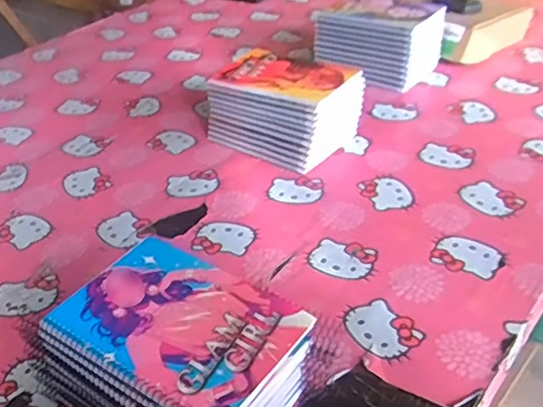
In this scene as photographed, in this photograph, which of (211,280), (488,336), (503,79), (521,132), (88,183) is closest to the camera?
(211,280)

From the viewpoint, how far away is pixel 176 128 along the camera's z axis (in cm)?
110.2

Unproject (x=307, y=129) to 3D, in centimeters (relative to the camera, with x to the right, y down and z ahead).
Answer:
(5.2, -11.2, 93.1)

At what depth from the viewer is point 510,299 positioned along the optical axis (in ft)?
2.479

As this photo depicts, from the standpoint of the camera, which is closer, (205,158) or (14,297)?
(14,297)

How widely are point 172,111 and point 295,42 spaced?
0.441 metres

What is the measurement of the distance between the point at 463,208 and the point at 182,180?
0.417m

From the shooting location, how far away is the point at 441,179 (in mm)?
972

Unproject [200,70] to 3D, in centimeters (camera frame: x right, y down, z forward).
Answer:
(-15.8, -29.2, 132.6)

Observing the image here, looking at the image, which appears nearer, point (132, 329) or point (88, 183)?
point (132, 329)

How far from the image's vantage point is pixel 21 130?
3.573ft

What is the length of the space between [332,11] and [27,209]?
0.787 m

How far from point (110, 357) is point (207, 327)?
87 millimetres

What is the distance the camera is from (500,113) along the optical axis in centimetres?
120.7

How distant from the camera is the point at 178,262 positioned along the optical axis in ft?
1.871

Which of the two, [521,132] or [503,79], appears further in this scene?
[503,79]

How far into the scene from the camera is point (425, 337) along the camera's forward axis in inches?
27.03

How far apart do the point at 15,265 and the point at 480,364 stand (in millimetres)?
578

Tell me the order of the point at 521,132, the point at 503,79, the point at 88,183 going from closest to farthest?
the point at 88,183
the point at 521,132
the point at 503,79

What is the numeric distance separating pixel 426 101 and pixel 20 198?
2.564 feet

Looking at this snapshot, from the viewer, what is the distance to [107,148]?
1.042 metres

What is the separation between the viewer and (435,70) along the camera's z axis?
1336 millimetres

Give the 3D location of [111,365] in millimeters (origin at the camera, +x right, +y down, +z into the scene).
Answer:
(-131, 133, 472)
